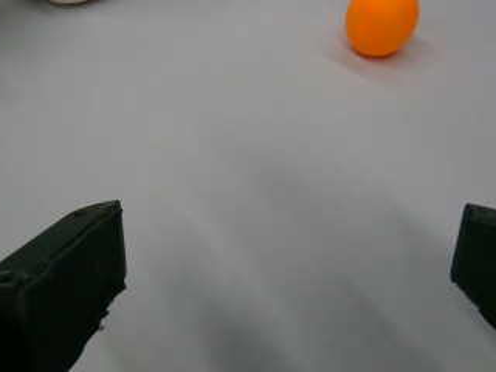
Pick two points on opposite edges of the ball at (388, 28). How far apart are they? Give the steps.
Actual span ~ 3.7 cm
Opposite edges: (344, 28), (414, 28)
Span in pixels = 414 - 344 = 70 px
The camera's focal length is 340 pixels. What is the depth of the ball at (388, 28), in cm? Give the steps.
Distance = focal length * actual span / span in pixels = 340 * 3.7 / 70 = 18.0 cm
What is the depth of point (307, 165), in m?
0.16
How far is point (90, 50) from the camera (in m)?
0.23
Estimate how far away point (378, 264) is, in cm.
12.9
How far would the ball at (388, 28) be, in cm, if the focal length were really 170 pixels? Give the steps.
Distance = focal length * actual span / span in pixels = 170 * 3.7 / 70 = 9.0 cm
